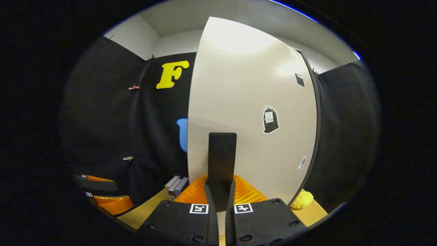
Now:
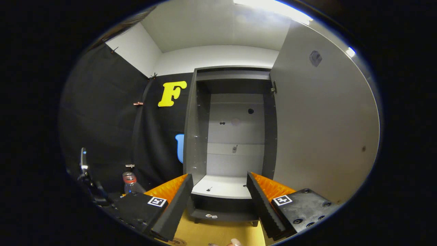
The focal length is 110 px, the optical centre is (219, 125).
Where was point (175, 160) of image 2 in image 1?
[177, 148]
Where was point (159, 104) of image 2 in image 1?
[157, 86]
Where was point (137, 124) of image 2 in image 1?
[133, 110]
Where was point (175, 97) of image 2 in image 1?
[176, 77]
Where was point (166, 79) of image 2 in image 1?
[165, 60]
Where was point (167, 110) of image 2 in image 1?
[166, 92]
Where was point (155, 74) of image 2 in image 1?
[152, 56]
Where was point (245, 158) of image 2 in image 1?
hidden
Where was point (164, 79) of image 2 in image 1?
[163, 60]
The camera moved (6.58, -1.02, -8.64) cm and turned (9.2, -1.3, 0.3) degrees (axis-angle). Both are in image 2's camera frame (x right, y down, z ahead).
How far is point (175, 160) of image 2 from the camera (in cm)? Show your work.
Match in image 1: (177, 148)
Lens distortion: too large to triangulate
Depth ≈ 76.2 cm
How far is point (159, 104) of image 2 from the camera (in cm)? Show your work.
Match in image 1: (157, 86)
Lens distortion: too large to triangulate
Depth ≈ 87.9 cm
